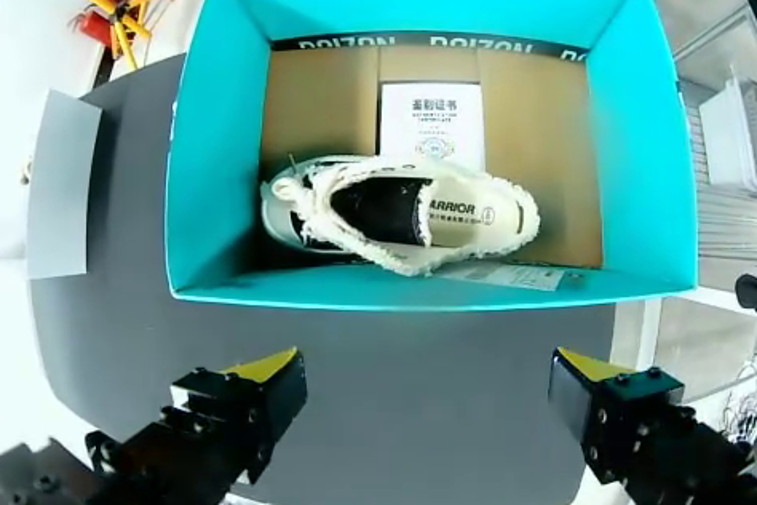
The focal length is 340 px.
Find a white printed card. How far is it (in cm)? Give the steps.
Pixel: (432, 123)
Edges: (380, 126), (483, 126)
Span in the image = 483 - 380 = 103 px
Physical span ≈ 11.0 cm
Distance from the camera = focal length × physical span / span in the image = 340 × 11.0 / 103 = 36.3 cm
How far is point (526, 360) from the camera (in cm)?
35.2
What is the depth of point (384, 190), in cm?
28.3
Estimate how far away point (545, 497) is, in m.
0.358
